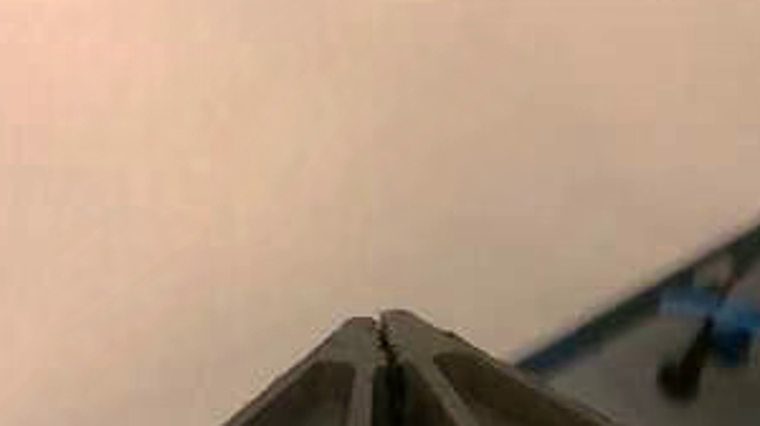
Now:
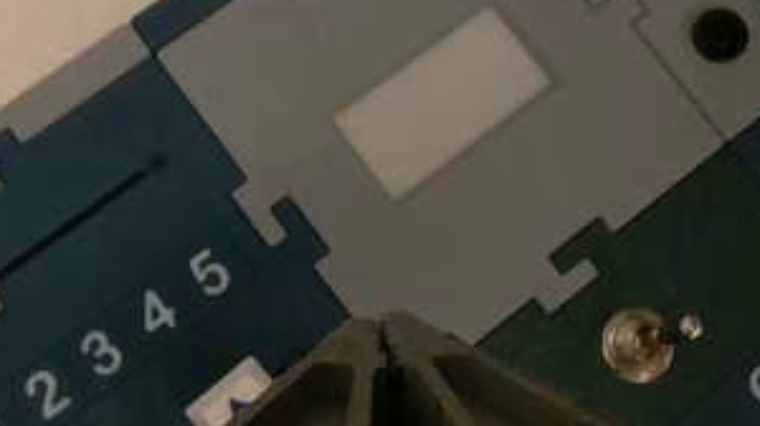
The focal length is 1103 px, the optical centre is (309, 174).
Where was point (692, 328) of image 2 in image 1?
out of view
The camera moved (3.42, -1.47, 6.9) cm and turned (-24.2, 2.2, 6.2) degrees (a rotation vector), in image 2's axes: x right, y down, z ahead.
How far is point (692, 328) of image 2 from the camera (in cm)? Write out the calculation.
Match in image 1: out of view, so can't triangulate
Estimated depth ≈ 25.7 cm
